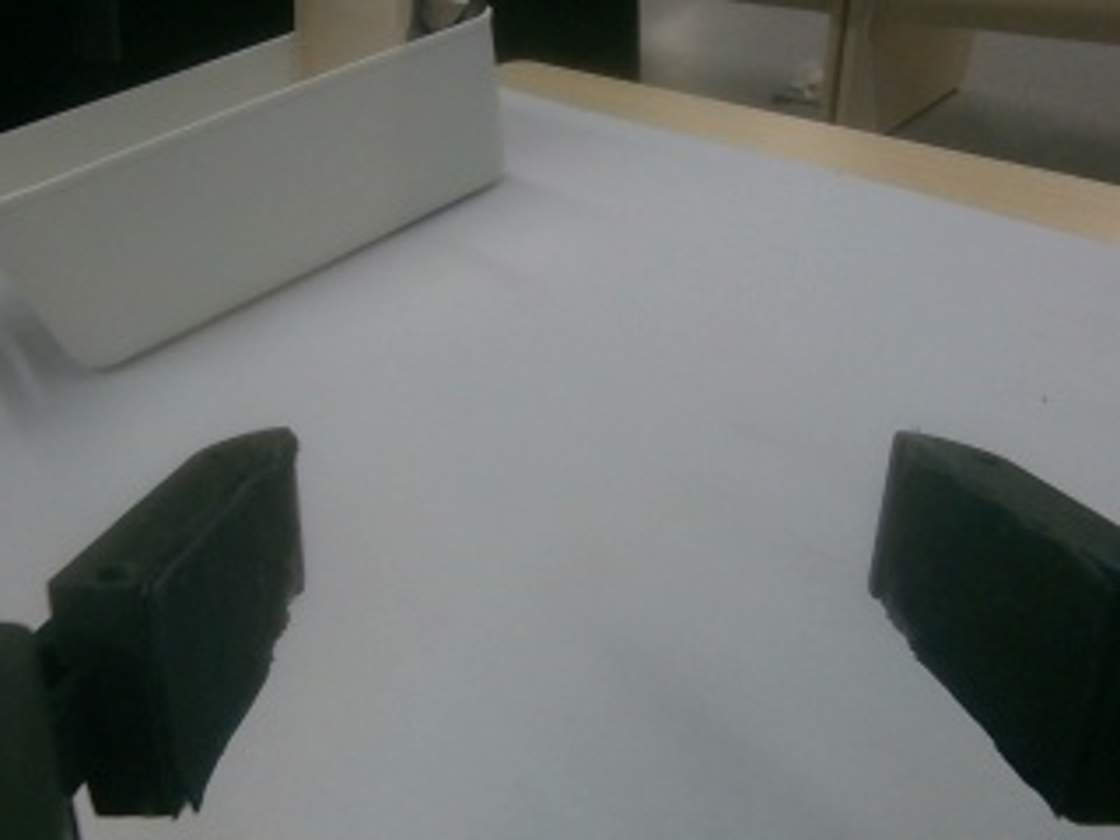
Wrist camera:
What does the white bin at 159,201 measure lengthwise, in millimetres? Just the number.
258

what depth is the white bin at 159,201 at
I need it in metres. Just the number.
0.344

